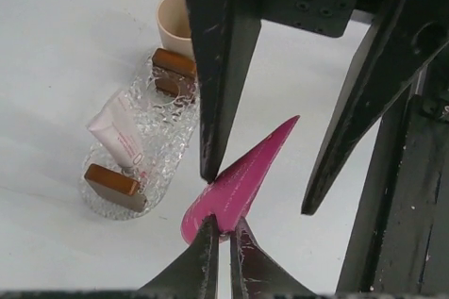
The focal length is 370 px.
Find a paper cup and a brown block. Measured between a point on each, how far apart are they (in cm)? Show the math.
Paper cup: pixel (173, 17), depth ≈ 49.8 cm
Brown block: pixel (118, 189), depth ≈ 40.1 cm
Gap in the image plane ≈ 23.3 cm
Depth gap = 49.8 − 40.1 = 9.7 cm
Total distance = √(gap in the image plane² + depth gap²) = √(23.3² + 9.7²) = 25.2 cm
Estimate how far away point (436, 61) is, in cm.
57.7
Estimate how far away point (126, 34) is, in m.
0.570
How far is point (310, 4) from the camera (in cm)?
14.7
